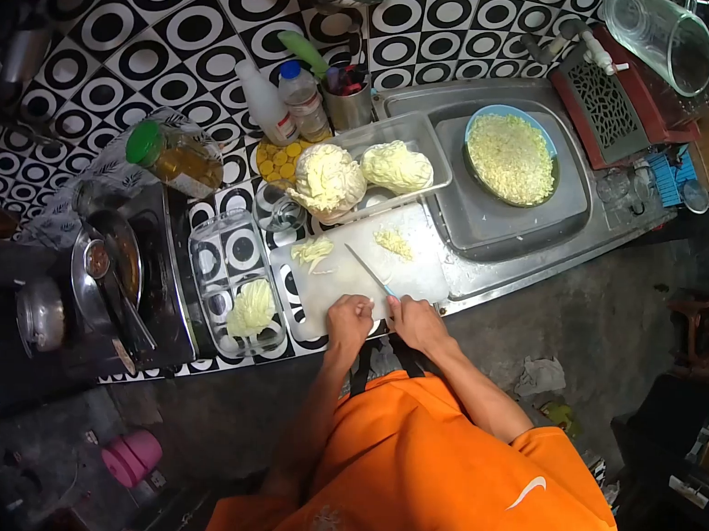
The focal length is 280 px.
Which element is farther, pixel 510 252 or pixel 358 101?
pixel 510 252

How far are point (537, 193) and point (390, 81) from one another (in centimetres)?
38.8

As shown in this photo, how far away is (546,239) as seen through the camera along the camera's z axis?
588 millimetres

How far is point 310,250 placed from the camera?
54.9cm

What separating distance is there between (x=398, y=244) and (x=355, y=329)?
0.180m

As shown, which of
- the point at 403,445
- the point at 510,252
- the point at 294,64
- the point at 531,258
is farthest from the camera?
the point at 510,252

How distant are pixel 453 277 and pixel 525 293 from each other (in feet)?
3.261

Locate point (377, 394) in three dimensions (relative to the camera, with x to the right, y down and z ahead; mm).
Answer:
(37, 212, 432)

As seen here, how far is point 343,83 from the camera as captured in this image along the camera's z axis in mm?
423

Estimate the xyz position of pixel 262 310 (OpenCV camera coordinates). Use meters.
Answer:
(-0.188, 0.090, 0.551)

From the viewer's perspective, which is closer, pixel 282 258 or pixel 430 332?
pixel 430 332

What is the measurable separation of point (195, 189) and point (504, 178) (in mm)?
597

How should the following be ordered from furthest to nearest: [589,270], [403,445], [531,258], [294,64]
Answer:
[589,270], [531,258], [294,64], [403,445]

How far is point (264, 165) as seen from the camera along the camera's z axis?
0.575 m

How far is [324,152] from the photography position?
324 mm

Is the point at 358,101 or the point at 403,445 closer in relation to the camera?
the point at 403,445

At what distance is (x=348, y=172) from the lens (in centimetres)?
37.2

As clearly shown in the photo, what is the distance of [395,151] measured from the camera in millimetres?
416

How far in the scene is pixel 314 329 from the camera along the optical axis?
0.564 metres

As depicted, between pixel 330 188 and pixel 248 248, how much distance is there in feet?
1.048

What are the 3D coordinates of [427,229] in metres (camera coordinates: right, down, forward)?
(0.143, -0.071, 0.537)

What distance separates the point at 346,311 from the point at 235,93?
0.458m

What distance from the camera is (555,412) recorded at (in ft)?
3.675
